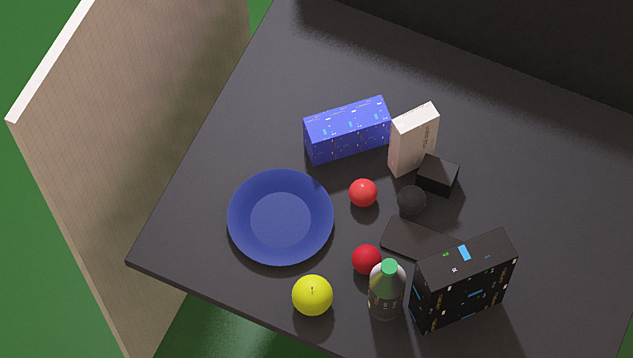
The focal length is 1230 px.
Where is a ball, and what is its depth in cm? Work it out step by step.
Pixel: (411, 199)
Opposite edges: (397, 199), (425, 199)
Span in the image = 425 − 397 = 28 px
Actual span ≈ 5.4 cm
Distance from the camera = focal length × actual span ÷ span in the image = 1230 × 5.4 ÷ 28 = 237.2 cm
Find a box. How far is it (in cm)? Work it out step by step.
Pixel: (437, 175)
Opposite edges: (419, 169), (454, 182)
Span in the image = √((454 − 419)² + (182 − 169)²) = 37 px
Actual span ≈ 7.3 cm
Distance from the camera = focal length × actual span ÷ span in the image = 1230 × 7.3 ÷ 37 = 242.7 cm
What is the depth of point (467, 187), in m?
2.41
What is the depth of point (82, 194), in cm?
230.9
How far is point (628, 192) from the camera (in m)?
2.40
